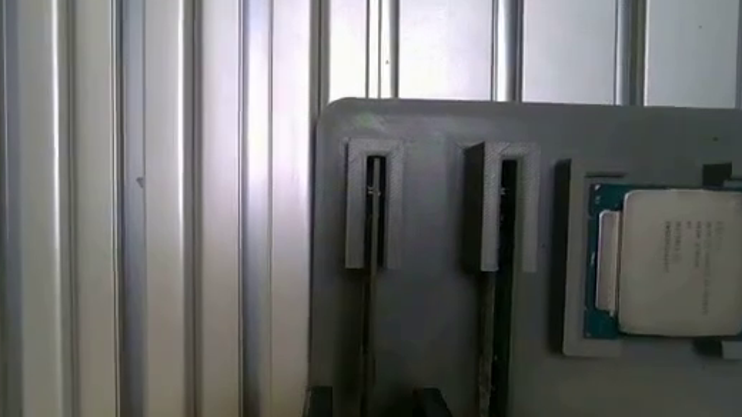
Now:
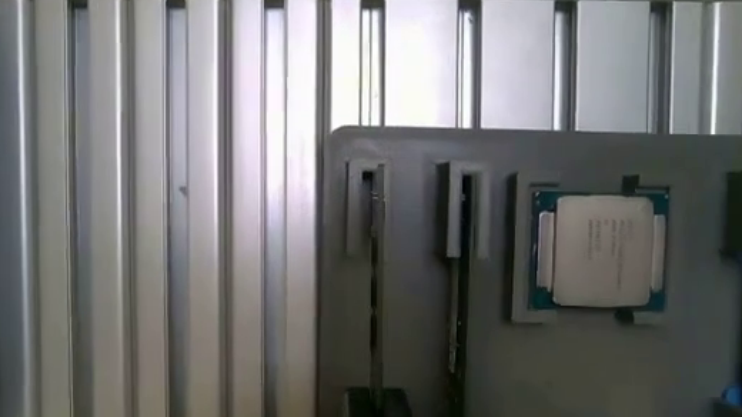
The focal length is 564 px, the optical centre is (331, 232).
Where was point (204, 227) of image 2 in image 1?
[165, 227]
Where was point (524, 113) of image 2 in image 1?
[576, 85]
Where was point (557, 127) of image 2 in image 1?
[620, 102]
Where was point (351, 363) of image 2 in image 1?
[352, 404]
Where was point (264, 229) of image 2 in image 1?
[243, 228]
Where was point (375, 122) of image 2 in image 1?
[386, 94]
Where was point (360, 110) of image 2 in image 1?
[367, 80]
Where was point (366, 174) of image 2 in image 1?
[371, 160]
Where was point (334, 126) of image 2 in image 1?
[332, 98]
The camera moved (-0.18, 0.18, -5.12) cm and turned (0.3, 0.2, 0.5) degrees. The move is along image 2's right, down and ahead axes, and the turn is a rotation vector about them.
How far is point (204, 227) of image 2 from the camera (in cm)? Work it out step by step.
Match in image 1: (165, 227)
Lens distortion: small
Without the rotation = (165, 227) rotated by (-0.3, -0.2, -0.5) degrees = (163, 231)
Parallax in x = 163 − 204 = -41 px
Pixels from centre = 163 − 331 = -168 px
Depth = (focal length × move right − pixels from centre × move ahead) / parallax = (564 × (-0.18) − (-168) × (-5.12)) / (-41) = (-101.52 − 860.16) / (-41) = -961.68 / (-41) = 23.5 cm
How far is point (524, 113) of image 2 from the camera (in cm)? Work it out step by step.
Match in image 1: (576, 85)
Lens distortion: small
Without the rotation = (576, 85) rotated by (-0.3, -0.2, -0.5) degrees = (572, 86)
Parallax in x = 572 − 524 = 48 px
Pixels from centre = 572 − 331 = 241 px
Depth = (focal length × move right − pixels from centre × move ahead) / parallax = (564 × (-0.18) − 241 × (-5.12)) / 48 = (-101.52 − (-1233.92)) / 48 = 1132.4 / 48 = 23.6 cm
